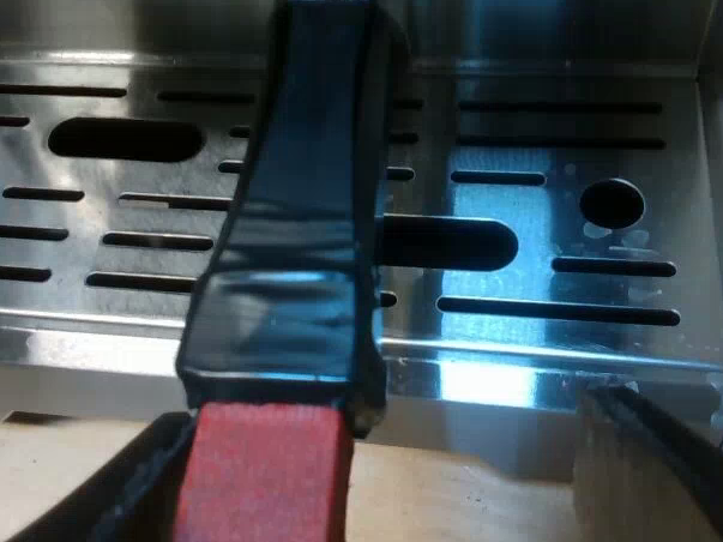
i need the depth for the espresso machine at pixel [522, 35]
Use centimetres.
25.3cm from the camera.
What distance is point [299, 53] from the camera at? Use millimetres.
Estimated at 127mm.
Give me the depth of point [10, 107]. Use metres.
0.276m, roughly.
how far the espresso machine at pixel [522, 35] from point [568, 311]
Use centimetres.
10.2cm or so.
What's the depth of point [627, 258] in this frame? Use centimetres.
21.5cm, roughly.
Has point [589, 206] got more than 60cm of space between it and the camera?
No.
